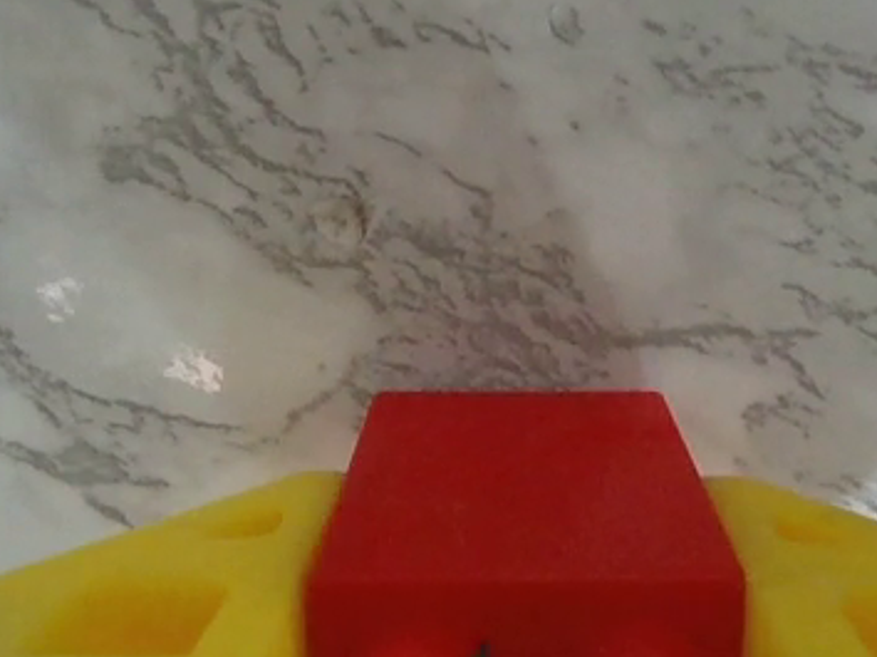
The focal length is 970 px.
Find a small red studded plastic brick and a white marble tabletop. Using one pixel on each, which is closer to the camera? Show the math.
Small red studded plastic brick: pixel (521, 601), depth ≈ 6.8 cm
White marble tabletop: pixel (471, 6), depth ≈ 9.9 cm
Depths: 6.8 < 9.9
Closer: small red studded plastic brick
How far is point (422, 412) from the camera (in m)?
0.10
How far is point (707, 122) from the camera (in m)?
0.10
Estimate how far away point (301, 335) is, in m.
0.10
